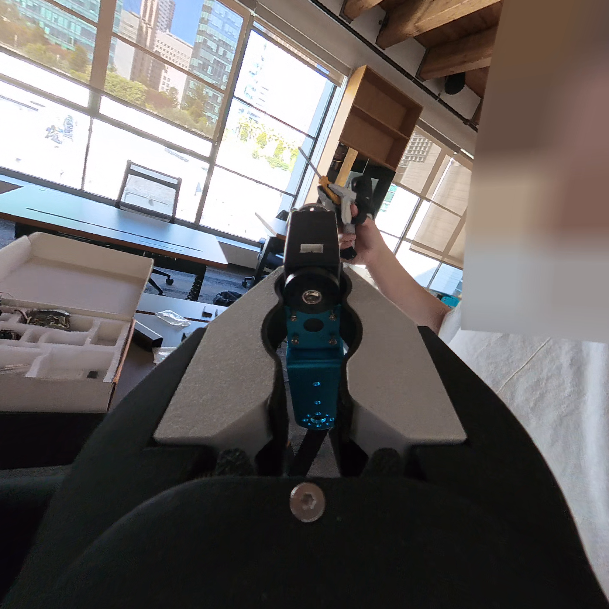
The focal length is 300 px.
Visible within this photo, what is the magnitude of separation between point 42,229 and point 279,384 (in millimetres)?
2112

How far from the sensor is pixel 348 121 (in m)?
3.67

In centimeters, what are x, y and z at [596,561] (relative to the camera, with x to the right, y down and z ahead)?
(22.5, 19.6, 22.6)

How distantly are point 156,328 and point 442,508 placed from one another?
1122 millimetres

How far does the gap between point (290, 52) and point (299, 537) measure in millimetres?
4372

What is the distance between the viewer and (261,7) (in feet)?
9.60

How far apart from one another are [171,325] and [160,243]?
1.04 meters

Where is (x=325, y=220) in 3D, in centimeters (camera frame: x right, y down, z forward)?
(0.9, -3.5, 12.0)

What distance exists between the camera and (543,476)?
5.6 cm

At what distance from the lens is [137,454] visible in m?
0.06

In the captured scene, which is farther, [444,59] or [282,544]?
[444,59]

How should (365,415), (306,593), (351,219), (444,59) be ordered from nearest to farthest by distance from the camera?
(306,593) → (365,415) → (351,219) → (444,59)

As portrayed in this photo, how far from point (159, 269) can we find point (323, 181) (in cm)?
301.4

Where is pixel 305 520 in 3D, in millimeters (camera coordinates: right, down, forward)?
(0, 36, 51)

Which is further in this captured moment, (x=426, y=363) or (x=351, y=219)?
(x=351, y=219)

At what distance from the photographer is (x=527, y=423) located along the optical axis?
0.990 ft

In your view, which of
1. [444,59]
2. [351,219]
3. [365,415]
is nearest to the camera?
[365,415]

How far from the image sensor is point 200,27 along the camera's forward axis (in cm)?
305.4

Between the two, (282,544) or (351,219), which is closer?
(282,544)

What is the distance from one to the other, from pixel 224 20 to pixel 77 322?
3.81 meters

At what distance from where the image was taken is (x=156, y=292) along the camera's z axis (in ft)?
8.76

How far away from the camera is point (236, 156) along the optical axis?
3.78 metres

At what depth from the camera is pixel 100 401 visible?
66.5 centimetres
